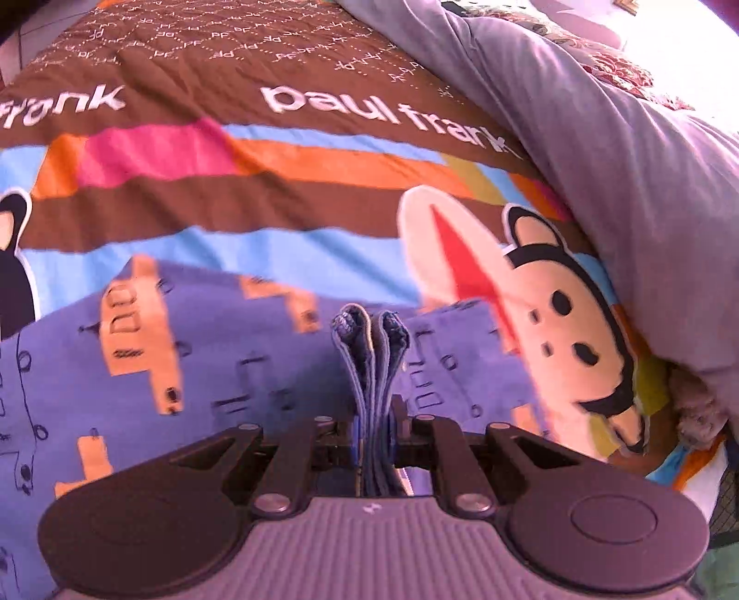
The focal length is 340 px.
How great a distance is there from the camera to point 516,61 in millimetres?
446

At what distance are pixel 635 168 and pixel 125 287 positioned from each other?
544 millimetres

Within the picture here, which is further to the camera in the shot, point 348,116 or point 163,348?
point 348,116

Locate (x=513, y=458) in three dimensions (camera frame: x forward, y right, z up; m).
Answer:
(0.075, 0.034, -0.033)

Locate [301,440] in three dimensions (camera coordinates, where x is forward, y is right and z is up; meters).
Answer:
(0.086, -0.019, -0.031)

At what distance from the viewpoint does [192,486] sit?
0.204ft

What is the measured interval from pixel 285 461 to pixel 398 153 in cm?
37.7

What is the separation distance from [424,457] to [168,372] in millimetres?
138

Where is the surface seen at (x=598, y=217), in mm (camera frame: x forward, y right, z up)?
(413, 331, 154)

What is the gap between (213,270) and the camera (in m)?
0.198

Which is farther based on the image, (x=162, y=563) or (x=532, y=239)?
(x=532, y=239)

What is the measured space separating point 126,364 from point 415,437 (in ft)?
0.492

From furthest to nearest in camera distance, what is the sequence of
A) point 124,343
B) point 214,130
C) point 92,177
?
point 214,130
point 92,177
point 124,343

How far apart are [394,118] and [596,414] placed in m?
0.439

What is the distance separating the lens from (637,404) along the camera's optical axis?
32.9 centimetres

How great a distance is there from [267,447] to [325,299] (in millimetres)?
150

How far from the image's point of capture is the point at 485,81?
0.510 m

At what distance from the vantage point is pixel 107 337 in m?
0.144

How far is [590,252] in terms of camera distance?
0.453 meters

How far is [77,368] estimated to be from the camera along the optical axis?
0.127m

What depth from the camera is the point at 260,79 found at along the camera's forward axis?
0.357 m

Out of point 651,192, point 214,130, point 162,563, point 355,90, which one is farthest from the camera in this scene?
point 355,90

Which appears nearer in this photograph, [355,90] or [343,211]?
[343,211]
